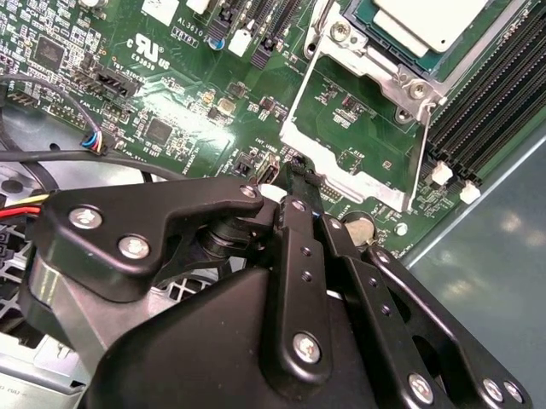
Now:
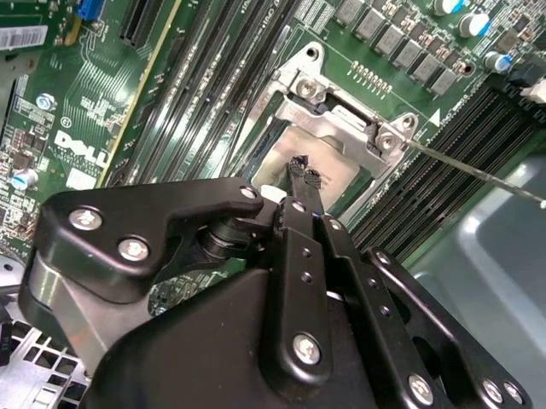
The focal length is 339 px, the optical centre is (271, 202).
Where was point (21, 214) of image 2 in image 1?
[82, 55]
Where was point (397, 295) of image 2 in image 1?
on the gripper
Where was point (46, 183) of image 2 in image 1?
[117, 8]
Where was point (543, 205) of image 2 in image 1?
out of view
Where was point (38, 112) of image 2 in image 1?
out of view
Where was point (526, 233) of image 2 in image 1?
out of view
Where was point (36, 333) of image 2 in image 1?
hidden
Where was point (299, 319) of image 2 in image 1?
on the gripper
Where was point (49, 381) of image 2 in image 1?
hidden
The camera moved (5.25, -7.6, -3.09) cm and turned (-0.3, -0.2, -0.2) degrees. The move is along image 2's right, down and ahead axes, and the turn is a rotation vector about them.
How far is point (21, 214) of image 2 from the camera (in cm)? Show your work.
In image 1: (82, 55)
Lens distortion: small
Without the rotation = (82, 55) rotated by (0.3, 0.2, 0.2) degrees = (84, 53)
Shift in y = 53 - 214 = -161 px
Pixels from centre = 53 - 202 = -149 px
Depth = (focal length * move down - pixels from centre * move ahead) / shift = (339 * (-7.6) - (-149) * (-3.09)) / (-161) = (-2576.4 - 460.41) / (-161) = -3036.81 / (-161) = 18.9 cm
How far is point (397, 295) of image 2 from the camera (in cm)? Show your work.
In image 1: it moves with the camera, so can't triangulate
Depth ≈ 11.0 cm
